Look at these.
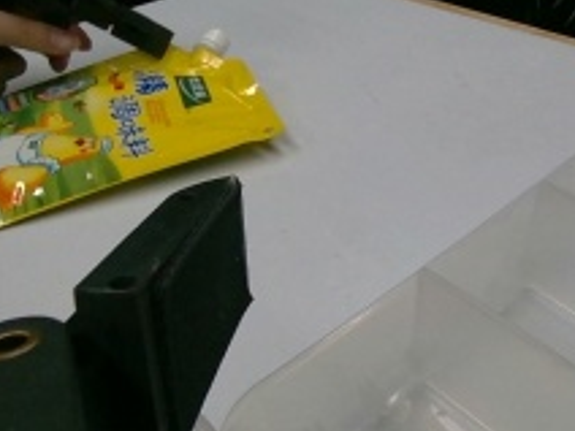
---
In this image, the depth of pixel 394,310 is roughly two hundred nine millimetres.
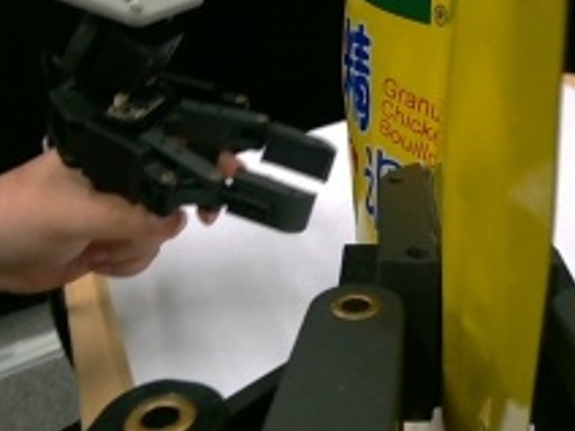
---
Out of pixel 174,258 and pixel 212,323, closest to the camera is pixel 212,323.
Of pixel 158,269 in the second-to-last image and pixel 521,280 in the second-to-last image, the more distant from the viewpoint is pixel 521,280 in the second-to-last image.
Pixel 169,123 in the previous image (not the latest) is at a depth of four hundred eight millimetres.
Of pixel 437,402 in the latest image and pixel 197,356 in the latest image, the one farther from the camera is pixel 197,356 in the latest image.
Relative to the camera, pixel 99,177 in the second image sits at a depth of two hundred ninety-eight millimetres.
